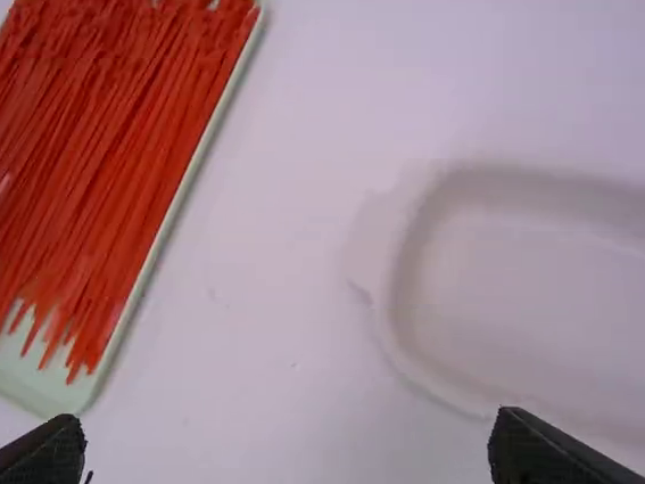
Input: Give the along-axis distance from the fingertip plane to the shallow white dish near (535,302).
Output: 6.3 in.
Input: Which direction and how far sideways to align the fingertips with the shallow white dish?
Output: Right by 5.8 in.
Input: How much farther forward along the gripper's axis is the tray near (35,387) than the fingertips?
Output: 7.2 in.
Input: Please say whether the tray lies to the right of the robot's hand.
Output: Nope.
